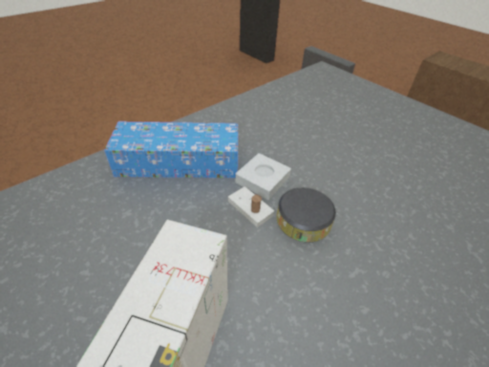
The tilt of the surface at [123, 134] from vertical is 90°.
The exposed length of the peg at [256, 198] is 26 millimetres.
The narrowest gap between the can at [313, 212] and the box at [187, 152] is 97 millimetres.
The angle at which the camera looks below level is 44°.
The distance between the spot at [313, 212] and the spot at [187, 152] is 220 millimetres.
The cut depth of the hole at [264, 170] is 7 millimetres.
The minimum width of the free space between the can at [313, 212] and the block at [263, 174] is 25 millimetres.
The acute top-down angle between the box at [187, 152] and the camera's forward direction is 87°.
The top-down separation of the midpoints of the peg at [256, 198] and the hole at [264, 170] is 83 millimetres.
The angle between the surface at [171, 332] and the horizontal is 0°.
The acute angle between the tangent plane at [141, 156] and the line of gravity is 0°.
